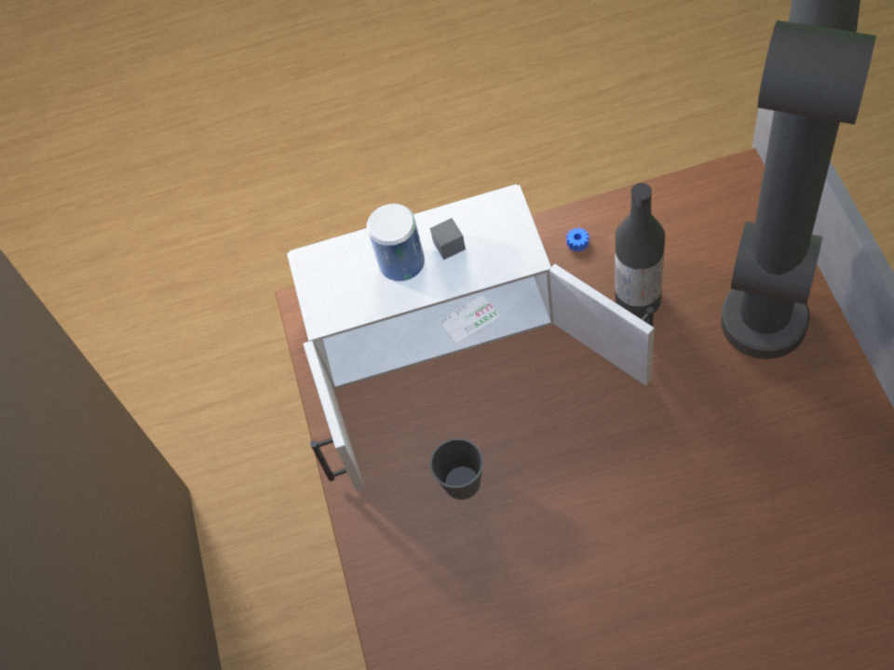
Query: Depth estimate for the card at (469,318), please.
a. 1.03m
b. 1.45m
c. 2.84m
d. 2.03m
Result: d. 2.03m
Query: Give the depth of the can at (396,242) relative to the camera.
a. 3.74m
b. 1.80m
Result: b. 1.80m
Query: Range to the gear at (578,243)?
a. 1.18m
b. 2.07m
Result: b. 2.07m
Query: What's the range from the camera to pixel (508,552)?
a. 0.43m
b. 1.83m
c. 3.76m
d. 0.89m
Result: b. 1.83m
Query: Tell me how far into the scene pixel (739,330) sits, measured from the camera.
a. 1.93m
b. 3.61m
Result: a. 1.93m
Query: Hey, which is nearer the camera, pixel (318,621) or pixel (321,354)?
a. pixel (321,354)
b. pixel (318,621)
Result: a. pixel (321,354)
